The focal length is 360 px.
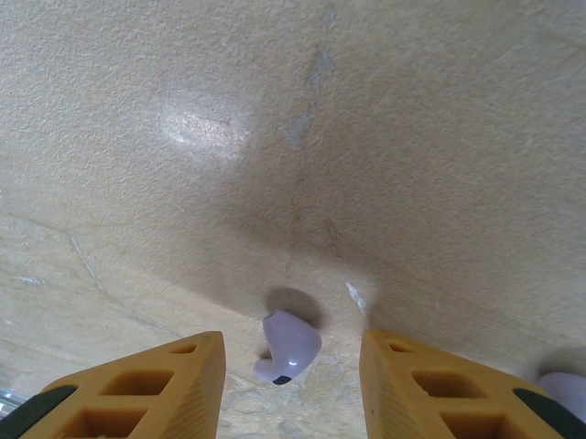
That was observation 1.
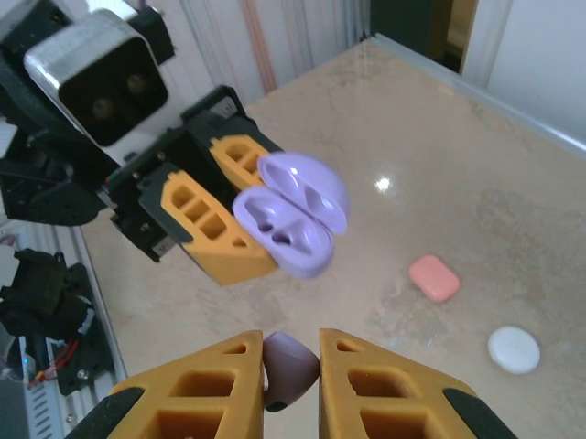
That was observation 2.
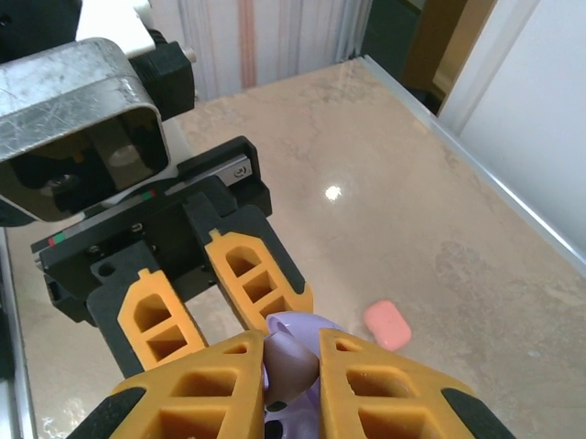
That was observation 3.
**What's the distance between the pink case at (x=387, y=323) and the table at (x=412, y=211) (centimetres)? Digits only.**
20.4

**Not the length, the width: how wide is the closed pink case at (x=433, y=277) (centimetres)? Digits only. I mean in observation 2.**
5.9

